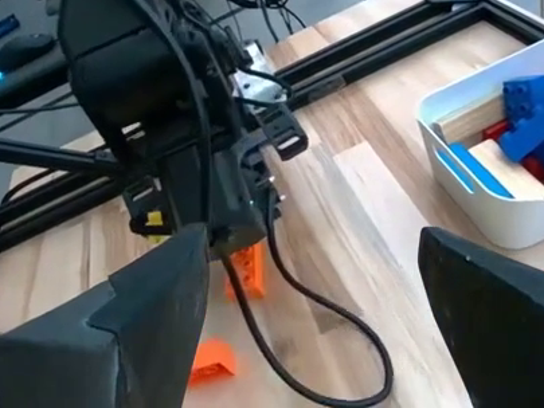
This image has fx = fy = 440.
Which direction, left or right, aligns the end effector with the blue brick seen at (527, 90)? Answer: The blue brick seen at (527, 90)? right.
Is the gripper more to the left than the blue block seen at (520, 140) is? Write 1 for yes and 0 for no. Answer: 1
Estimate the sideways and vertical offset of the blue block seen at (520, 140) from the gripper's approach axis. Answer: Move the gripper 19.2 cm to the right and 4.9 cm down.
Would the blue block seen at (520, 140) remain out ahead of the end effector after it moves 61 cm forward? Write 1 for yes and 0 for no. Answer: 0
